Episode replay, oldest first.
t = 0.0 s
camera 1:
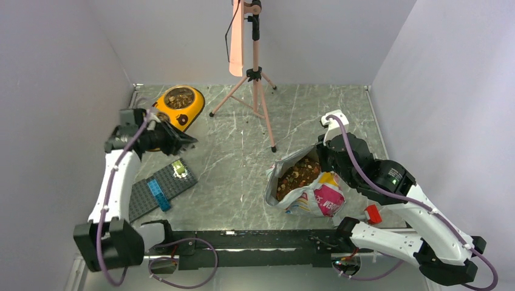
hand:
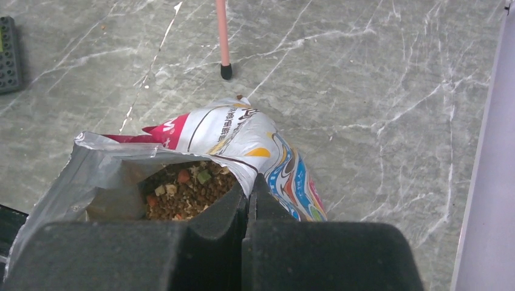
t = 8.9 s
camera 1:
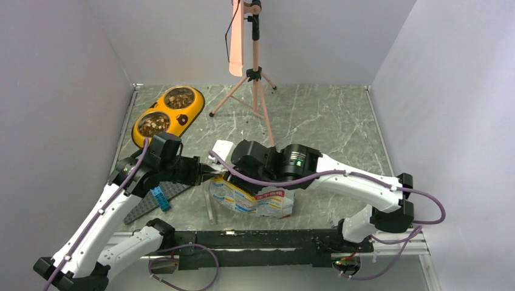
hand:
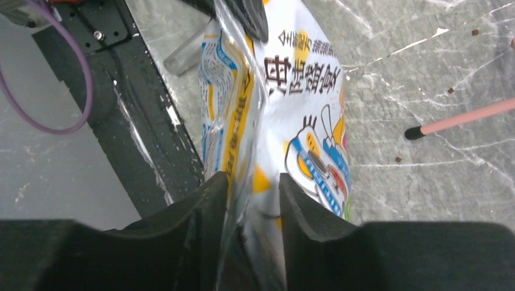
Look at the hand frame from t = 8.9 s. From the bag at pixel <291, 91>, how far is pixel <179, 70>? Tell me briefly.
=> I get 25.8 cm.
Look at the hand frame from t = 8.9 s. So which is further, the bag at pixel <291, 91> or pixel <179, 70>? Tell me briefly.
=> Pixel <179, 70> is further away.
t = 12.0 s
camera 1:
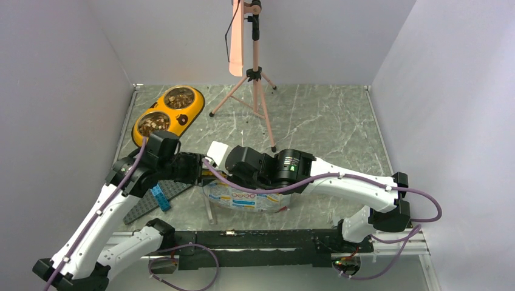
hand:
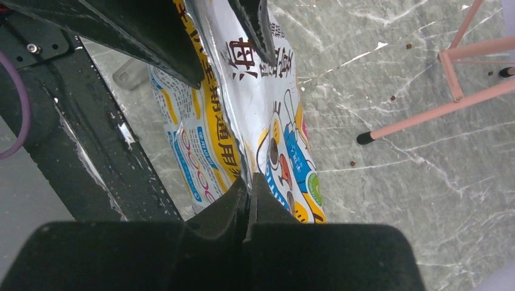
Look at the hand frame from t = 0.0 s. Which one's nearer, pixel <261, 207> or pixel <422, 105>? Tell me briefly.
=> Looks like pixel <261, 207>.
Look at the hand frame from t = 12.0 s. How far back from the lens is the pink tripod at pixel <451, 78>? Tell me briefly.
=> It's about 36.8 cm away.
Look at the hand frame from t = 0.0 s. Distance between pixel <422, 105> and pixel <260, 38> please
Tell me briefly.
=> 32.1 cm or so.
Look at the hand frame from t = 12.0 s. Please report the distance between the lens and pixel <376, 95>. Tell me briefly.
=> 45.8 cm from the camera.
